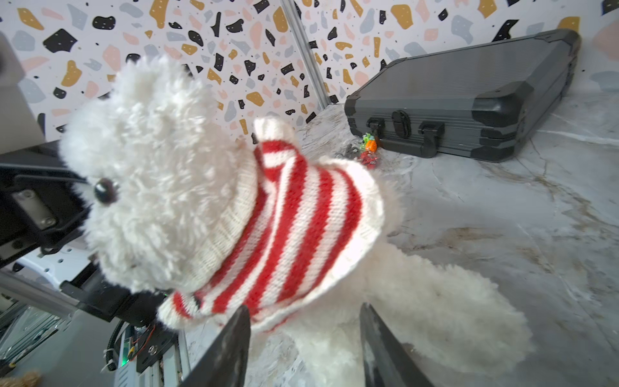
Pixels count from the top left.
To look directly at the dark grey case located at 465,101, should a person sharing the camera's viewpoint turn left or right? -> right
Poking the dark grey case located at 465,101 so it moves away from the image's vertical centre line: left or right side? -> left
